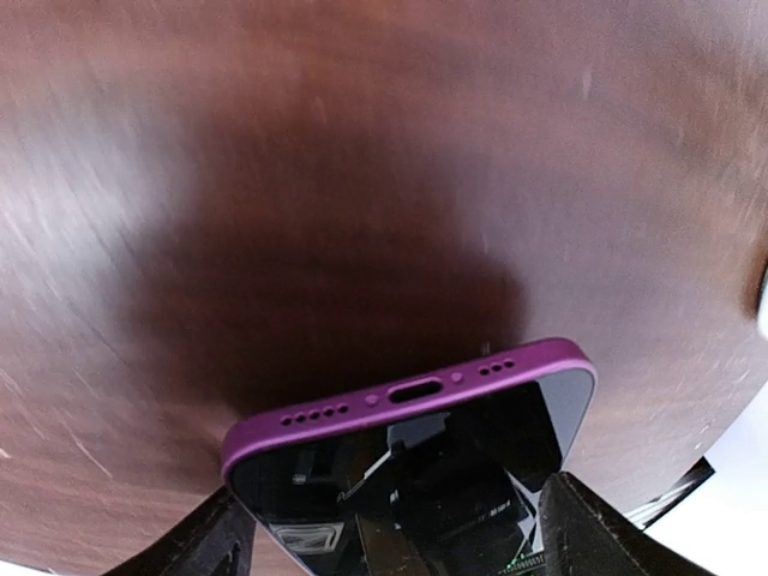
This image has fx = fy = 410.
- In the gripper frame, what is the left/right and up/down move toward the pink phone case at (355,411)? Reply in plain English.
- Correction is 0.7 cm to the left and 4.1 cm up.
- Fingertips to the magenta phone at (414,474): how far? Reply in plain English.
- Roughly 2.7 cm.
